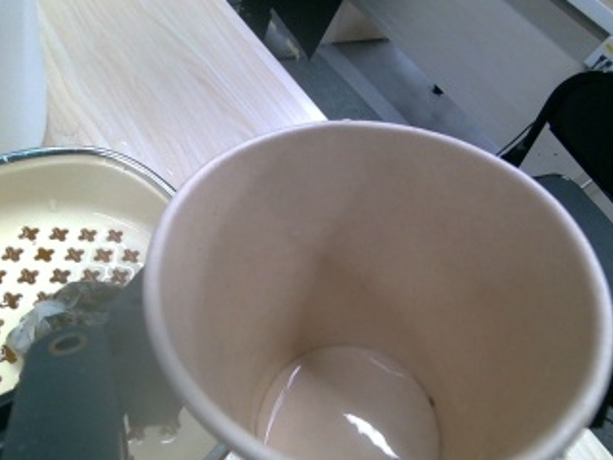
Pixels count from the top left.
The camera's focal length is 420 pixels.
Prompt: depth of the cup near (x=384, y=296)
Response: 5.5 inches

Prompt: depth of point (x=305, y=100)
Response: 18.9 inches

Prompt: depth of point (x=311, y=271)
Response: 5.3 inches

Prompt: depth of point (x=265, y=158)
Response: 3.6 inches

